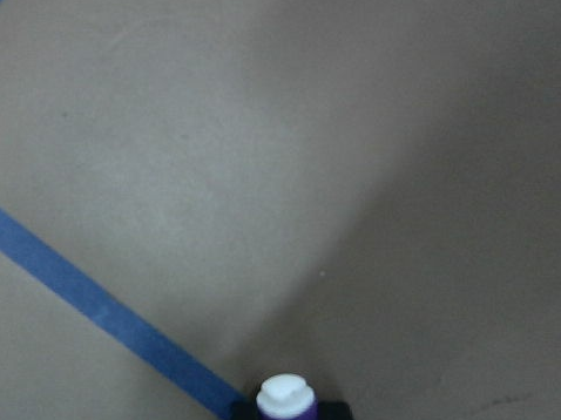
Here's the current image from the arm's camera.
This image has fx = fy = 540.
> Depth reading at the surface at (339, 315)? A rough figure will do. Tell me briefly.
15 cm, roughly.
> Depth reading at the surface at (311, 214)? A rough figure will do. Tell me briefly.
14 cm, roughly.
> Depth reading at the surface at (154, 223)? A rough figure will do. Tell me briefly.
14 cm, roughly.
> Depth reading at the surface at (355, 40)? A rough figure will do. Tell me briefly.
13 cm, roughly.
